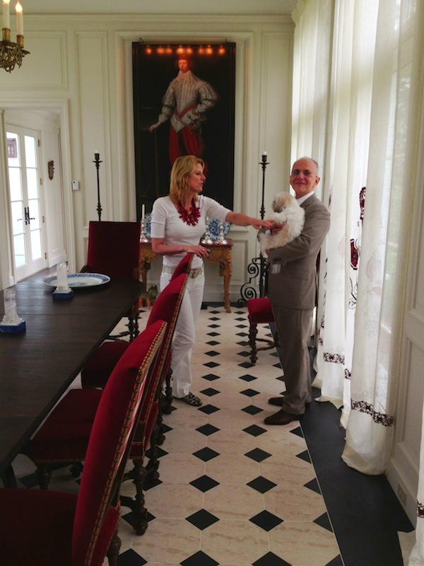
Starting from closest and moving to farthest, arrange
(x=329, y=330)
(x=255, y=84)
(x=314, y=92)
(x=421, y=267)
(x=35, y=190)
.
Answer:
(x=421, y=267)
(x=329, y=330)
(x=314, y=92)
(x=255, y=84)
(x=35, y=190)

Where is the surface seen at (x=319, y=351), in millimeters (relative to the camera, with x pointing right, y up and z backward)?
(807, -516, -3766)

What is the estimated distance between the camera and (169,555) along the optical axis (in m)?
1.99

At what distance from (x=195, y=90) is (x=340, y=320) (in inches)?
143

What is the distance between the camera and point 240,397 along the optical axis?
350 centimetres

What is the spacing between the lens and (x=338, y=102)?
132 inches

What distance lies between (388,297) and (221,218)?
139 cm

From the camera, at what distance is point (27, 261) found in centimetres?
773

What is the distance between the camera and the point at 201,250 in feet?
9.86

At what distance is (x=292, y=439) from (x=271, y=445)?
0.15m

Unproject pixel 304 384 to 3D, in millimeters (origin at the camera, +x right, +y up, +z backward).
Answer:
(570, -623, -3086)

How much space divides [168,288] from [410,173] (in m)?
1.14

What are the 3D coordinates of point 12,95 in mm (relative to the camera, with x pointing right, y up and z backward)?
(-2321, 2173, -5844)

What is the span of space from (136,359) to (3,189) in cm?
571

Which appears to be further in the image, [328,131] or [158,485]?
[328,131]

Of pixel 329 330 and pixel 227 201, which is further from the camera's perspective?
pixel 227 201

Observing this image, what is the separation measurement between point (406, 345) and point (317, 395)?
4.62 feet

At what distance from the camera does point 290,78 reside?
227 inches

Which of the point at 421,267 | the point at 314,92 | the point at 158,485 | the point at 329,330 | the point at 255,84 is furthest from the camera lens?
the point at 255,84

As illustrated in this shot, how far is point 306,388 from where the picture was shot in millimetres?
3111

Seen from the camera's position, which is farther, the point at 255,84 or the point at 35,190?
the point at 35,190

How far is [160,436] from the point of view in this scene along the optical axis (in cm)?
285

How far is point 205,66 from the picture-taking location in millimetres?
5734
